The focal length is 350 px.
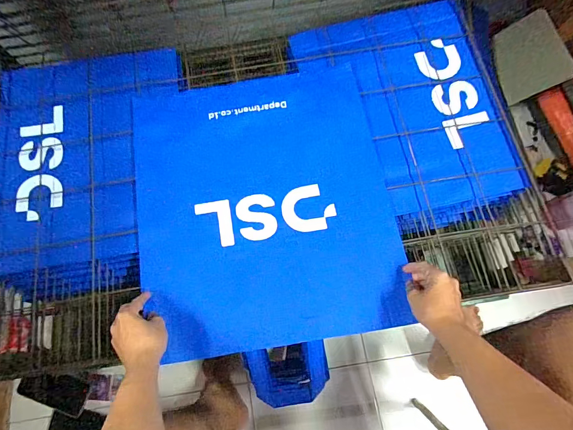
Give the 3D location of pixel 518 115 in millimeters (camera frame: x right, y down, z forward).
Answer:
(701, -301, 1117)

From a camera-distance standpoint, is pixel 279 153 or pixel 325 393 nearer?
pixel 279 153

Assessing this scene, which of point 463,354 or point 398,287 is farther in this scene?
point 398,287

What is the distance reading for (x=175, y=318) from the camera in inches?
22.19

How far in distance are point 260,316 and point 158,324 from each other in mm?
170

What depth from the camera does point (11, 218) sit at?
0.642 meters

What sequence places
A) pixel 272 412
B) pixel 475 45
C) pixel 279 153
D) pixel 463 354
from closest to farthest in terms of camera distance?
pixel 463 354 < pixel 279 153 < pixel 475 45 < pixel 272 412

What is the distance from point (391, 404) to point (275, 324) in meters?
0.466

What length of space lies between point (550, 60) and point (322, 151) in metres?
0.780

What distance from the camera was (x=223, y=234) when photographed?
0.621m

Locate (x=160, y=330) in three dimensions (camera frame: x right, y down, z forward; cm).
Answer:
(-18.4, 16.8, 50.1)

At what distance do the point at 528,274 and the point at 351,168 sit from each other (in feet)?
1.272

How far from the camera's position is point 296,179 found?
0.664m

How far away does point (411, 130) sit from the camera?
0.707 metres

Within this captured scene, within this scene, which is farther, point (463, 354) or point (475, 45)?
point (475, 45)

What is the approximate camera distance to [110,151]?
2.320ft

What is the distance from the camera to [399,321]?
57.5 centimetres

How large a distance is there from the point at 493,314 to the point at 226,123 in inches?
37.73

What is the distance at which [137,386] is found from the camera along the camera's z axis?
0.412m

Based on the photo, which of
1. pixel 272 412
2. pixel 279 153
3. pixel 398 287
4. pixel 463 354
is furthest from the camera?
pixel 272 412

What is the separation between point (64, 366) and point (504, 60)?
57.50 inches

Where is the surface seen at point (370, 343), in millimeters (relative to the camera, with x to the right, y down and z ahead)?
(208, 322, 898)

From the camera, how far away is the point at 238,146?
26.81 inches
